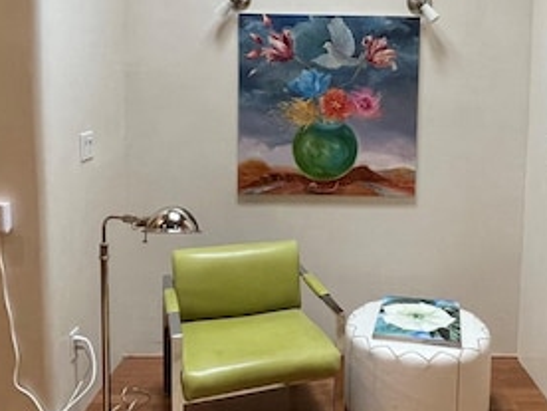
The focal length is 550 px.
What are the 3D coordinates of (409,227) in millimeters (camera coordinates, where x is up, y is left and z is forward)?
(-110, -790, 3103)

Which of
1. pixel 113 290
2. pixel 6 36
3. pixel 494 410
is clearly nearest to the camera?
pixel 6 36

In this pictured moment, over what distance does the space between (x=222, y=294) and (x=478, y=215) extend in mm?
1471

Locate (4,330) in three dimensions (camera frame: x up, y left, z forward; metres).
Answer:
(-0.49, 1.09, 2.55)

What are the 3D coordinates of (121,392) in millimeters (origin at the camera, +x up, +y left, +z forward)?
(-915, 739, 3087)

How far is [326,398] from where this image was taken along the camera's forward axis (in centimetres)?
294

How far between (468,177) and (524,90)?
0.58 m

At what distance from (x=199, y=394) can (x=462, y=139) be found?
1.84 meters

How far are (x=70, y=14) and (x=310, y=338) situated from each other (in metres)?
1.78

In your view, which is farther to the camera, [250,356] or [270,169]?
[270,169]

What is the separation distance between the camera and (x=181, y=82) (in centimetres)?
307

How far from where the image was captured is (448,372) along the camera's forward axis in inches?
93.7

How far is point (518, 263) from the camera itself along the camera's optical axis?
3.08 metres

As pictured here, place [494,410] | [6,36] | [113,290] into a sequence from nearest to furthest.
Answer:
[6,36], [494,410], [113,290]

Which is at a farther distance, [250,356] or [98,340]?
[98,340]

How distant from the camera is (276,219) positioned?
10.4ft

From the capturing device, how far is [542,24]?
2648mm

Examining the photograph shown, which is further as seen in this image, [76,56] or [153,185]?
[153,185]

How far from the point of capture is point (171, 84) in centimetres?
308

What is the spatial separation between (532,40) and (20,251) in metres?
2.70

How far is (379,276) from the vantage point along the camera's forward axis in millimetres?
3186

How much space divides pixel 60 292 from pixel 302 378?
1.12m

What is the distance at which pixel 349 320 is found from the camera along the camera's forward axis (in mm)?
2763
